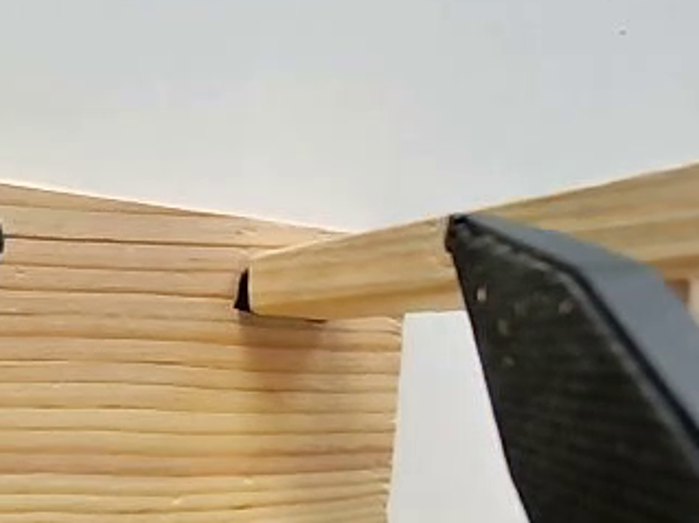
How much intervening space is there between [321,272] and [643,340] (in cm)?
11.5

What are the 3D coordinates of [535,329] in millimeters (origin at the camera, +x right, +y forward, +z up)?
(21, 80, -7)

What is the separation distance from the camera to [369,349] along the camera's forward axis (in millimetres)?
222

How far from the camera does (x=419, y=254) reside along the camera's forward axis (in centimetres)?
15.4

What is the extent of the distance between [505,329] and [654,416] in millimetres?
27

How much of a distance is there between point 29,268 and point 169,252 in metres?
0.04

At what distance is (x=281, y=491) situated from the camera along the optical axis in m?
0.21

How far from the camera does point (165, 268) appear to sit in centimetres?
18.5

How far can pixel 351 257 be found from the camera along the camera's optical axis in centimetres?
16.9

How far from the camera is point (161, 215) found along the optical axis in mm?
182

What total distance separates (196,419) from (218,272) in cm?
4.3

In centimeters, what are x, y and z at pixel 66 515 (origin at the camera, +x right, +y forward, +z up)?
(-7.5, 17.4, -6.7)

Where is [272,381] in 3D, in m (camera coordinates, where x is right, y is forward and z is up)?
(-0.024, 0.205, -0.036)

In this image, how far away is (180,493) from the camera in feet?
0.63

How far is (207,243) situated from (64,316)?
44mm

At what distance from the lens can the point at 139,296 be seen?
7.13 inches

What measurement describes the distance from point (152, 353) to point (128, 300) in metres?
0.02

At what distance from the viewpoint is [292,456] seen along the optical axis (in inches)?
8.27

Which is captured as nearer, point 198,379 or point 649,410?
point 649,410
